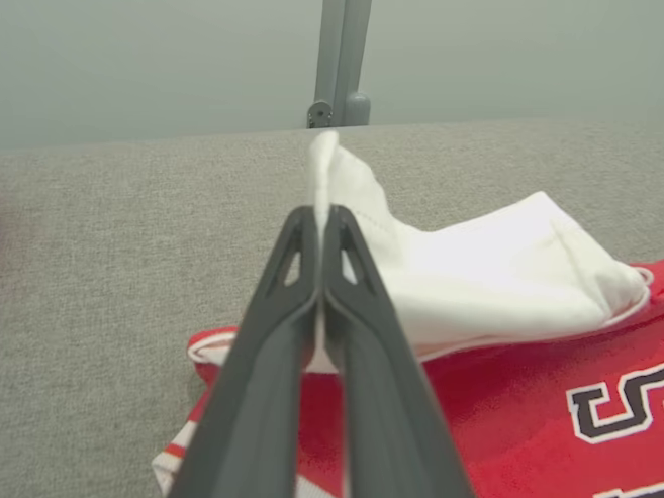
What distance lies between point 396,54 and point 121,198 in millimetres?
537

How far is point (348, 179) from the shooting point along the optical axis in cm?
11.3

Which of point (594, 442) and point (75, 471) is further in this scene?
point (594, 442)

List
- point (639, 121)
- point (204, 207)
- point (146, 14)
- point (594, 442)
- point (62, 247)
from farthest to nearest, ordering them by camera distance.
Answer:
point (146, 14) > point (639, 121) > point (204, 207) > point (62, 247) > point (594, 442)

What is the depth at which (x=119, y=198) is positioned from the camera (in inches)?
10.82

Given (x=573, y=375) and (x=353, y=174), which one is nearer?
(x=353, y=174)

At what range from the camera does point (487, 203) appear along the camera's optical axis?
30.8 cm

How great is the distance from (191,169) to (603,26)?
0.77 m

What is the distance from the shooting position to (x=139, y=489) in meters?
0.17

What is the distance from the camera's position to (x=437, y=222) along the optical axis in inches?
11.28

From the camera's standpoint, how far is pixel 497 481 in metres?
0.18

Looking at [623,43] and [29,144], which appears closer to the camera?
[29,144]

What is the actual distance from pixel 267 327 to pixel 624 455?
0.18 m

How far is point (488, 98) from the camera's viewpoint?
2.627 feet

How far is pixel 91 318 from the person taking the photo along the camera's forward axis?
211 millimetres

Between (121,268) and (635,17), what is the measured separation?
897mm

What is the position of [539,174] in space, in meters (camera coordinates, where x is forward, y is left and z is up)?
(0.346, -0.143, 0.052)

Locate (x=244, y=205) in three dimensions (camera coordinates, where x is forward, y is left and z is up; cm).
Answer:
(28.2, 5.1, 2.5)

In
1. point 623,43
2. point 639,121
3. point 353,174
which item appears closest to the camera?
point 353,174

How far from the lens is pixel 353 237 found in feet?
0.31

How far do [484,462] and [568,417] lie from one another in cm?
4.2

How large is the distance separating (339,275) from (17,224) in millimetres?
235

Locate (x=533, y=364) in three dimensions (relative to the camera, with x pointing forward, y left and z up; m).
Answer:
(0.217, -0.084, -0.048)
